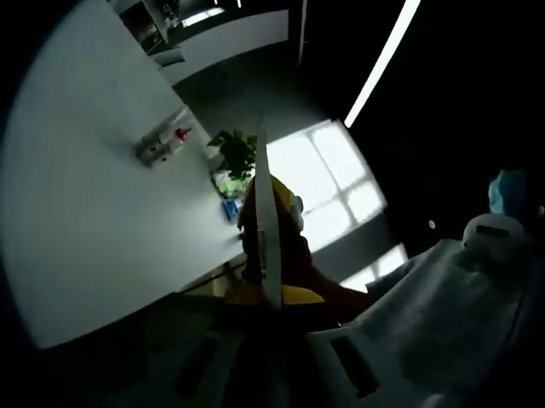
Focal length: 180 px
### In terms of distance from the camera, does the plant at (234, 153) exceed pixel (245, 131)? Reply YES or NO.
NO.

### Roughly how far is pixel (250, 110) from the plant at (234, 153) in the actual scene? Report lengths in m. Number only.
1.99

### Not the pixel distance, the real one: how far is pixel (356, 251) from pixel (319, 174)? Report lengths in m. Number only.
1.32

